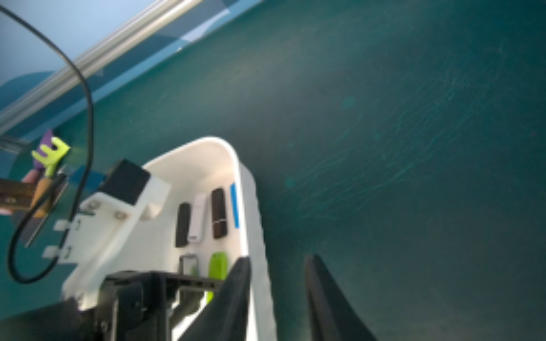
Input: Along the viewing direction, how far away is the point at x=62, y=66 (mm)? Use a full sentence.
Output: The estimated depth of the point at x=62, y=66 from the camera is 468 mm.
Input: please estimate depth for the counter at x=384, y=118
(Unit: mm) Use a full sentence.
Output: In camera coordinates, the counter at x=384, y=118 has a depth of 220 mm.
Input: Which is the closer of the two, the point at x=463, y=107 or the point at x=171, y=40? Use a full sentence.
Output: Between the point at x=463, y=107 and the point at x=171, y=40, the one closer to the camera is the point at x=463, y=107.
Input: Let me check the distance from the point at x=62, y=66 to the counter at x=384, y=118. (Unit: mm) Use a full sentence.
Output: The distance separating the point at x=62, y=66 and the counter at x=384, y=118 is roughly 711 mm.
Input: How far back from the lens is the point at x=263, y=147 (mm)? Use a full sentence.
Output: Seen from the camera, the point at x=263, y=147 lies at a depth of 267 mm.
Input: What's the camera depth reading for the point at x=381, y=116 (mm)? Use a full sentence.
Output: The point at x=381, y=116 is at a depth of 222 mm.
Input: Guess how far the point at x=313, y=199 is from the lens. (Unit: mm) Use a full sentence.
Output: The distance between the lens and the point at x=313, y=199 is 215 mm.
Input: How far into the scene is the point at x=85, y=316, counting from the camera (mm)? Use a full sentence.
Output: The camera sees the point at x=85, y=316 at a depth of 109 mm.
